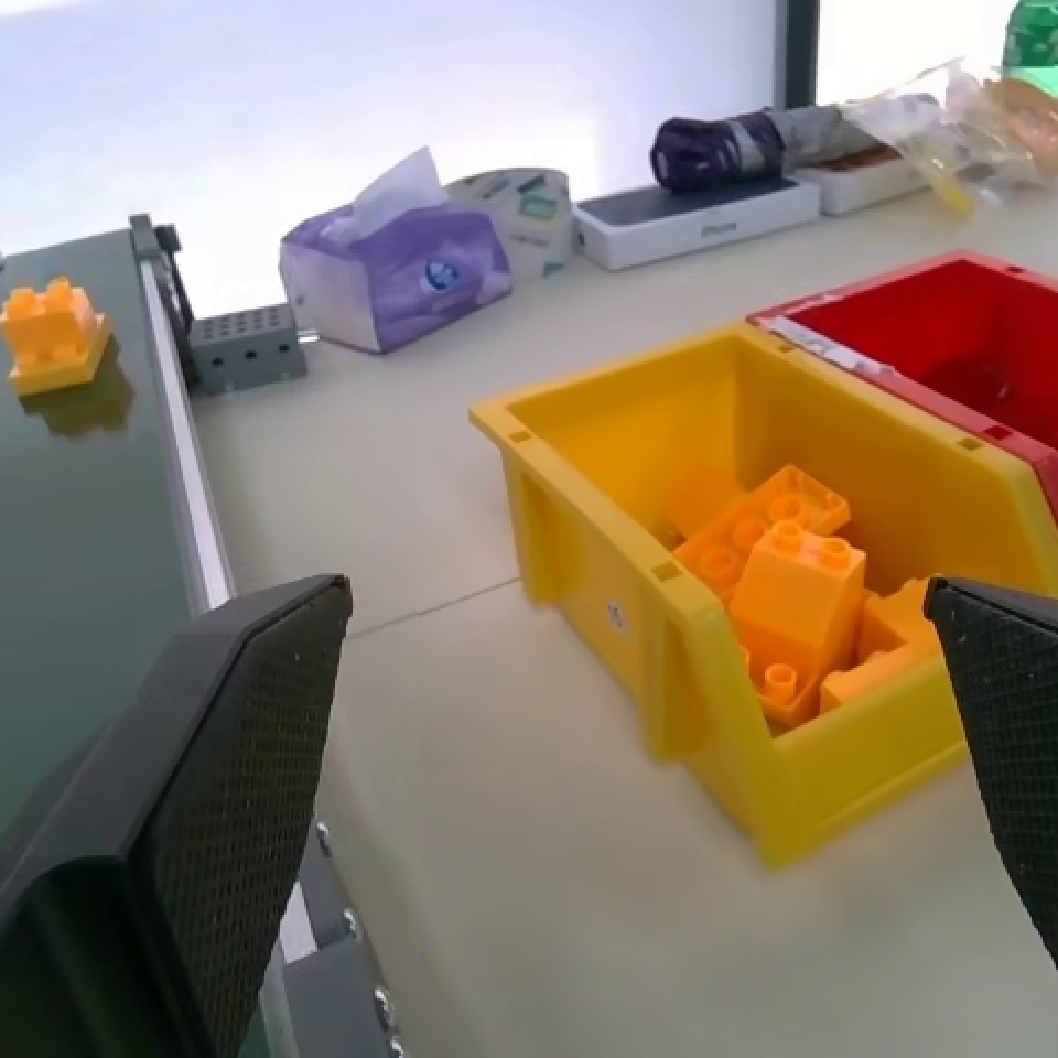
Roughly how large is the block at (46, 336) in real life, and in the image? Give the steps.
True size ≈ 4.5 cm
Edge pixels: (8, 344), (105, 324)
Size in pixels = √((105 − 8)² + (344 − 324)²) = 99 px
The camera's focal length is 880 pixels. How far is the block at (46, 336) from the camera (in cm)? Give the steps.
Depth = focal length × true size / size in pixels = 880 × 4.5 / 99 = 40.0 cm
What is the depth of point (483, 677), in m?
0.308
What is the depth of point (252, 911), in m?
0.073
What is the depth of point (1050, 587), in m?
0.235
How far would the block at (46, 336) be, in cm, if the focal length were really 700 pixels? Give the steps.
Depth = focal length × true size / size in pixels = 700 × 4.5 / 99 = 31.8 cm
